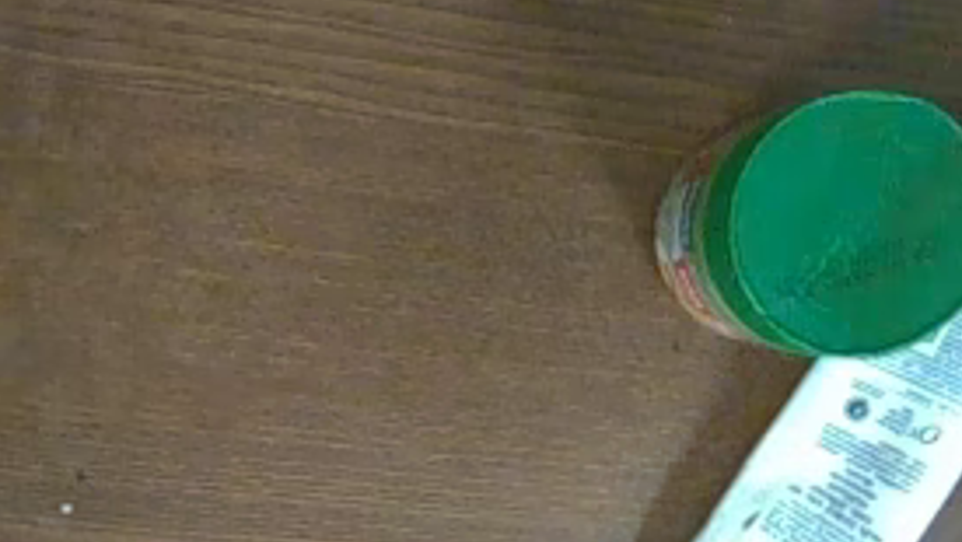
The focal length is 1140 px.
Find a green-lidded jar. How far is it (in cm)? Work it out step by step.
Pixel: (830, 211)
Endpoints: (827, 99), (827, 354)
Apparent size = 354 − 99 = 255 px
True size ≈ 6.2 cm
Depth = focal length × true size ÷ apparent size = 1140 × 6.2 ÷ 255 = 27.7 cm
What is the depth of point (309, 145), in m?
0.359
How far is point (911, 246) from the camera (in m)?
0.276
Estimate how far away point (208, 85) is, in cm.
35.7
